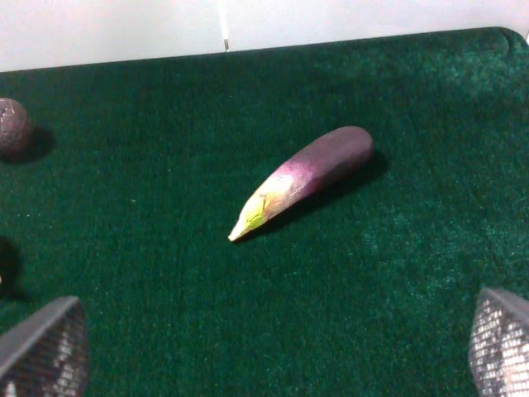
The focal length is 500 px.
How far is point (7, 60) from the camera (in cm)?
66.1
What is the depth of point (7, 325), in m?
0.422
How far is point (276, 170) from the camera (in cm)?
48.3
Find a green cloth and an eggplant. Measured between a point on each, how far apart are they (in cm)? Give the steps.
Green cloth: at (397, 273), depth ≈ 43.6 cm
Eggplant: at (302, 177), depth ≈ 46.7 cm
Gap across the image ≈ 11.6 cm
Depth gap = 46.7 − 43.6 = 3.1 cm
Straight-line distance = √(gap across the image² + depth gap²) = √(11.6² + 3.1²) = 12.0 cm
